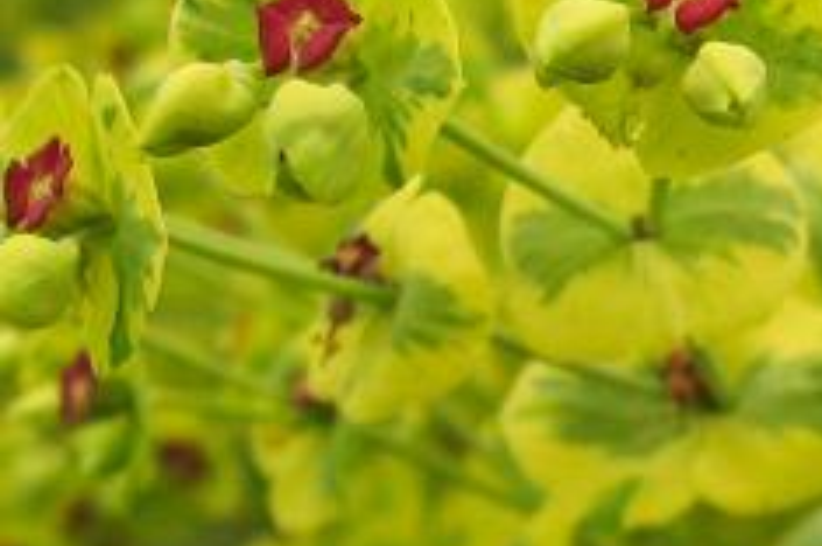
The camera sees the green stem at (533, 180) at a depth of 19 cm.
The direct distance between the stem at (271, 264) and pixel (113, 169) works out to 1 cm.
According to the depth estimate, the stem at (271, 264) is 19 cm from the camera.
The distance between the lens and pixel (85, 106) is 18 cm.
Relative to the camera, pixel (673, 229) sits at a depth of 20 cm.
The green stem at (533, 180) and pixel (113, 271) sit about 2 cm from each other.
